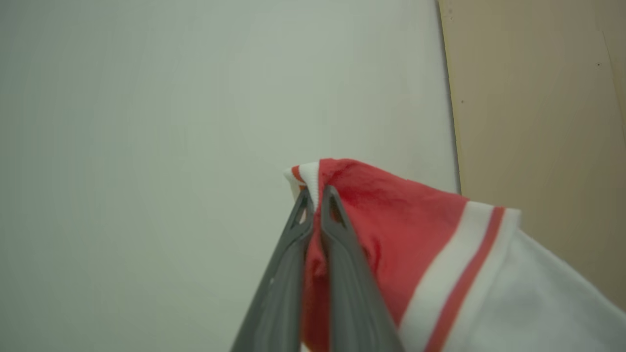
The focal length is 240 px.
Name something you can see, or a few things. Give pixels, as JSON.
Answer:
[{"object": "garment", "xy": [391, 220]}]

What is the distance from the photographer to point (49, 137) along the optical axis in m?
0.292
